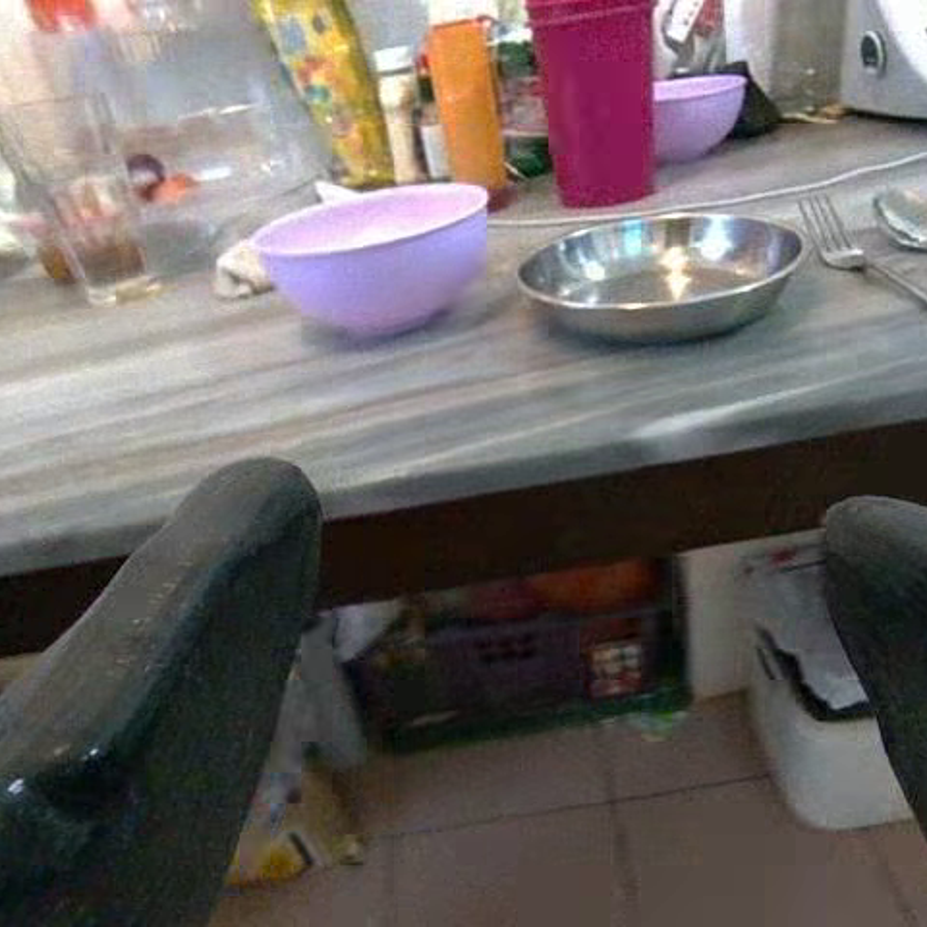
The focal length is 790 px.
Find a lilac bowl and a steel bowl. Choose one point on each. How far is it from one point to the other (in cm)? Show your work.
Lilac bowl: pixel (369, 265), depth ≈ 41.6 cm
Steel bowl: pixel (669, 279), depth ≈ 46.0 cm
Difference in the image plane ≈ 16.6 cm
Depth difference = 46.0 − 41.6 = 4.4 cm
Straight-line distance = √(difference in the image plane² + depth difference²) = √(16.6² + 4.4²) = 17.2 cm
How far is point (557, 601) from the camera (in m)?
1.007
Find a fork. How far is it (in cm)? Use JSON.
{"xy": [841, 255], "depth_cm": 46.0}
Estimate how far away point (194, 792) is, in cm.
6.8
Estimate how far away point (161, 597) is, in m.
0.069
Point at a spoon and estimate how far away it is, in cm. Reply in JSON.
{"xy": [918, 226], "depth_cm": 46.1}
